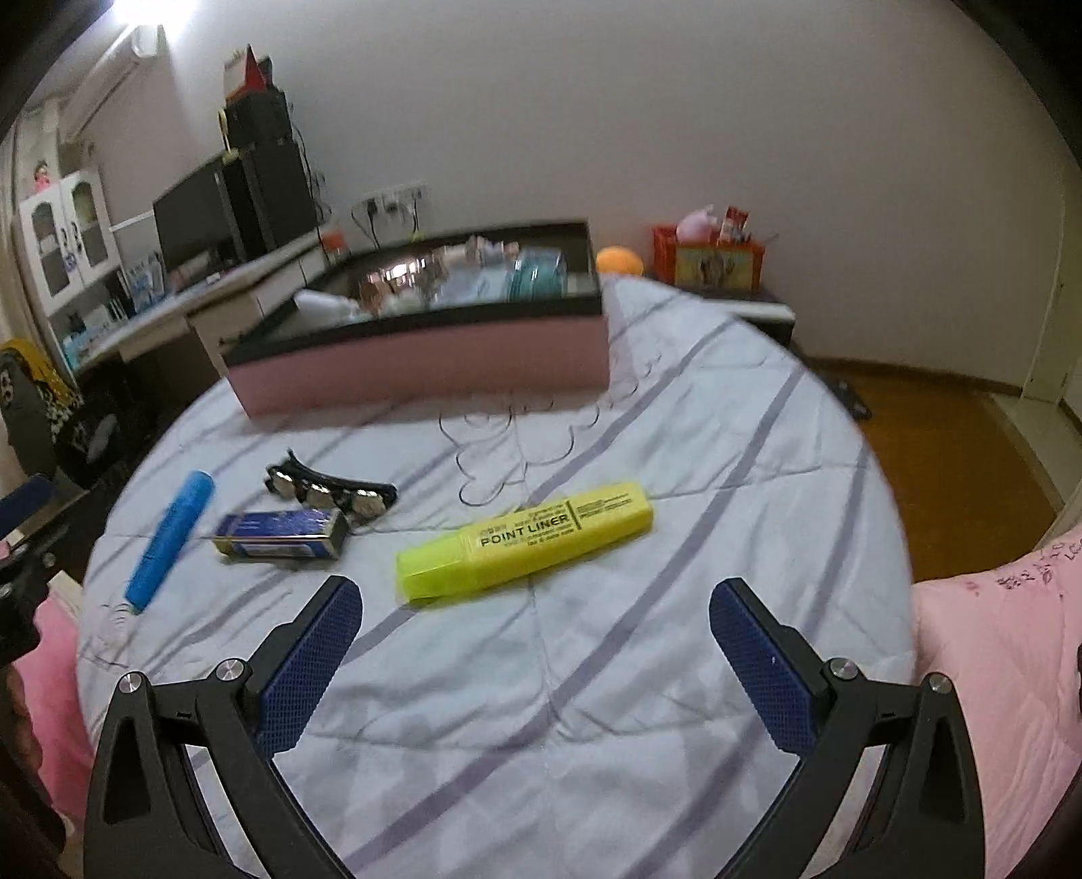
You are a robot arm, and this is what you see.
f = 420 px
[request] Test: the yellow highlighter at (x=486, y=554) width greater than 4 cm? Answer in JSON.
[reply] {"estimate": false}
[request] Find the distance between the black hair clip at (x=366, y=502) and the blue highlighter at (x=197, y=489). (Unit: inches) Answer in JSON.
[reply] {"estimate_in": 5.4}
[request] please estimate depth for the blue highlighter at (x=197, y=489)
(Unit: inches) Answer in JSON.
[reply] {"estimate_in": 7.9}
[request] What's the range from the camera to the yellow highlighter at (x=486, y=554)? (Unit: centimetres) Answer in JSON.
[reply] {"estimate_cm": 14.9}
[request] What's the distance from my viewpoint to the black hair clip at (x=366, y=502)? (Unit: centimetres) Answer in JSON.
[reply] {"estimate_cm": 18.1}
